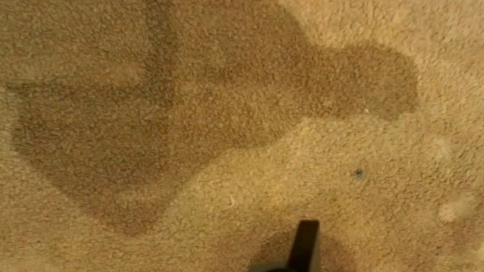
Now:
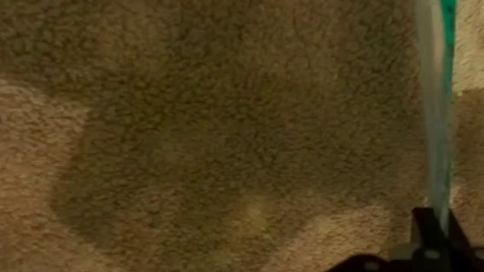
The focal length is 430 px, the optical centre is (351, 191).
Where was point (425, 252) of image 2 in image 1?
on the gripper
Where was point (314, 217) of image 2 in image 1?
out of view
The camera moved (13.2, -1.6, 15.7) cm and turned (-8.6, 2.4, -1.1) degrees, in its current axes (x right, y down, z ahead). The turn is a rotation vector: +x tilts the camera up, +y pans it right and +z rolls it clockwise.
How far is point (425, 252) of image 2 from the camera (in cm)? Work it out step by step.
In image 1: it moves with the camera, so can't triangulate
Depth by eye: about 12.8 cm
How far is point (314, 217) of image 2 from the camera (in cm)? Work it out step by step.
In image 1: out of view, so can't triangulate
Depth by eye: about 19.3 cm
